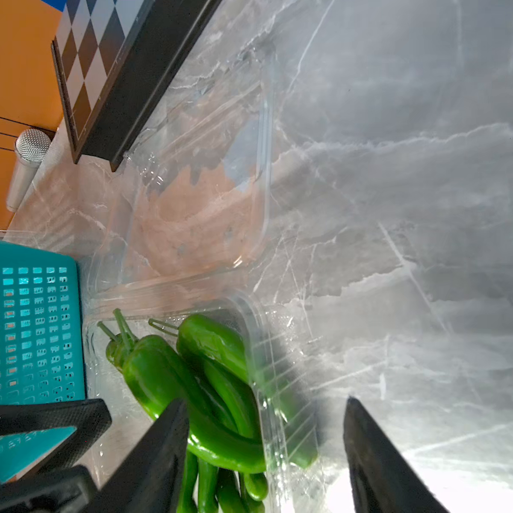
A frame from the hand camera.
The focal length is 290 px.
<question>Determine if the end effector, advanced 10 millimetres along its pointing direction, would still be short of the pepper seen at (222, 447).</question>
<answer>yes</answer>
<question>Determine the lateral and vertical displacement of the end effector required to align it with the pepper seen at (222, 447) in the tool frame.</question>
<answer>To line the gripper up with the pepper seen at (222, 447) in its own frame, it should move 2.2 centimetres to the left and 6.4 centimetres down.</answer>
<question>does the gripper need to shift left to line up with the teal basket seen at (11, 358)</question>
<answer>yes</answer>
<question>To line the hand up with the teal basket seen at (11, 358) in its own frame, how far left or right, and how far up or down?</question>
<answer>The alignment correction needed for the teal basket seen at (11, 358) in gripper coordinates is 26.3 centimetres to the left and 13.9 centimetres down.</answer>
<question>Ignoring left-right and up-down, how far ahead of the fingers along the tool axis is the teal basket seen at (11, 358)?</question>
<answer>15.5 centimetres along the approach axis.</answer>
